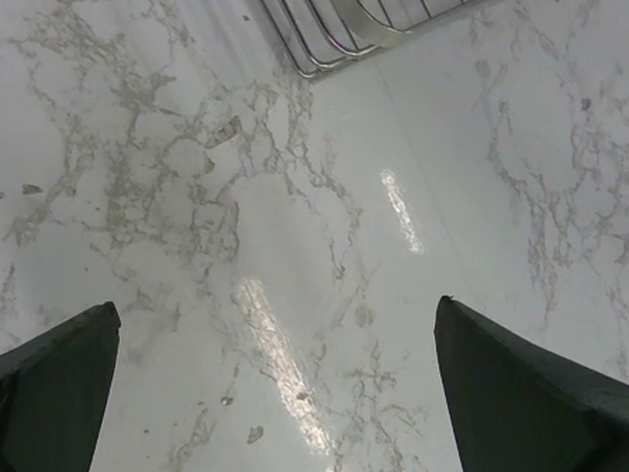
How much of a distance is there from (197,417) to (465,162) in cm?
23.4

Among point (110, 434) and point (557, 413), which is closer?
point (557, 413)

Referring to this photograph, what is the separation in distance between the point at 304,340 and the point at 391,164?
0.123 metres

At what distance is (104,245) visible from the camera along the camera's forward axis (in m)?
0.277

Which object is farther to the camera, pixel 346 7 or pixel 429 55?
pixel 429 55

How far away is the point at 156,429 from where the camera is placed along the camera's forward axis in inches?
10.92

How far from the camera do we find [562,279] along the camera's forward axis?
15.67 inches

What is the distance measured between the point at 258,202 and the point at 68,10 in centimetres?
14.3

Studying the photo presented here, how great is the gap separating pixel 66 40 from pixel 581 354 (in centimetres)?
38.6

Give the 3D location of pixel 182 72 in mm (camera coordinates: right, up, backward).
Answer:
(-74, 91, -304)

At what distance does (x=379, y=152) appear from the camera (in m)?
0.349

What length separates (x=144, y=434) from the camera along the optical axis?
0.275 m

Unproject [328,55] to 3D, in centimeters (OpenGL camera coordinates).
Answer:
(0.8, 11.1, -34.3)

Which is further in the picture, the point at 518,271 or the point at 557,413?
the point at 518,271

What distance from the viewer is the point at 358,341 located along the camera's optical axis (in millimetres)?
329

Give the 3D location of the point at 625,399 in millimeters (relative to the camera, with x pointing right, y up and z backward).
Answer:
(47, -25, -85)

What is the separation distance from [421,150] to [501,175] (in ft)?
0.214

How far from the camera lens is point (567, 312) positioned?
39.7 cm

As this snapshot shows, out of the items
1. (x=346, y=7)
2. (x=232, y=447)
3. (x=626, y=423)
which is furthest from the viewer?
(x=232, y=447)

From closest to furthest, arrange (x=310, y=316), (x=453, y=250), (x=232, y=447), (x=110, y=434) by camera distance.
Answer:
1. (x=110, y=434)
2. (x=232, y=447)
3. (x=310, y=316)
4. (x=453, y=250)

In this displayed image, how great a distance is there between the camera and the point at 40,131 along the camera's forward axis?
0.889ft

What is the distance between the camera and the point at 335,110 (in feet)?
1.116
